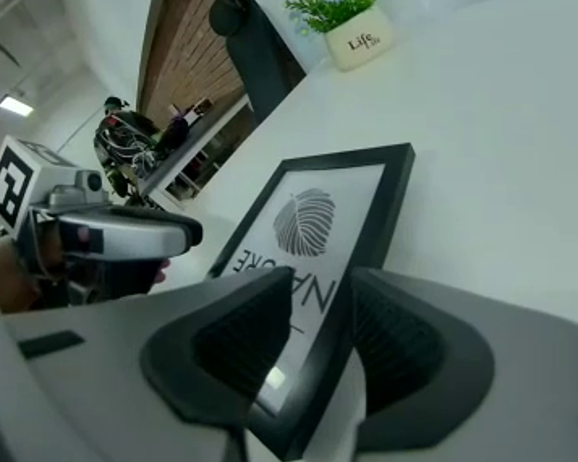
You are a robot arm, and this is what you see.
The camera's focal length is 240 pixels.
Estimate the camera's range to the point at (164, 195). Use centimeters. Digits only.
113.8
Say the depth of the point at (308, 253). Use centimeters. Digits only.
18.2
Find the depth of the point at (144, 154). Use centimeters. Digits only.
127.3
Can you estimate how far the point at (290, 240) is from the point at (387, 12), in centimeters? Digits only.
44.8
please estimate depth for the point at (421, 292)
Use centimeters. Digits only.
8.6
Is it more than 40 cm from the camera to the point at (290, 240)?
no
